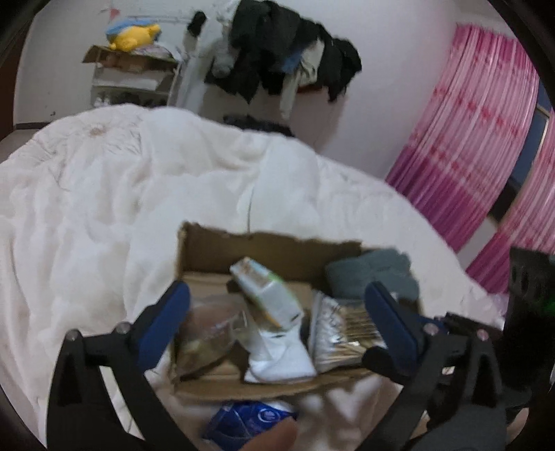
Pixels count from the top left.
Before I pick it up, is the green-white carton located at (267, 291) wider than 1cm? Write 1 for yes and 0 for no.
1
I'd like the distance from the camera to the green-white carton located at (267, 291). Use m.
0.142m.
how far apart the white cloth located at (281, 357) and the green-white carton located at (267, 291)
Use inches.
1.9in.
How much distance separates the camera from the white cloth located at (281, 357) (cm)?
12.3cm.
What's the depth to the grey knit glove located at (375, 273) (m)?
0.202m.
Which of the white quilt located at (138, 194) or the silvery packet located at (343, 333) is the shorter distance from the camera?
The silvery packet.
